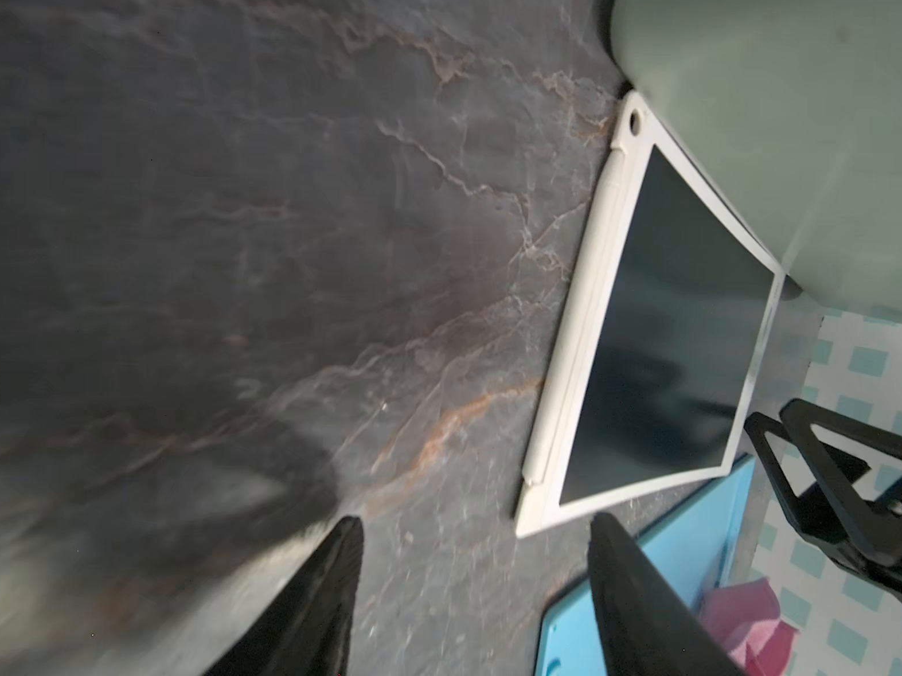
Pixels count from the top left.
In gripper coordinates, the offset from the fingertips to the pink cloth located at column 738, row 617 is 22.0 cm to the right, 25.7 cm down and 11.8 cm forward.
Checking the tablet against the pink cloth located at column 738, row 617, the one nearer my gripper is the tablet.
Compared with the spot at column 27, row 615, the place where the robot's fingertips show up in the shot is higher.
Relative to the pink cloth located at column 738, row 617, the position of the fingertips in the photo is higher.
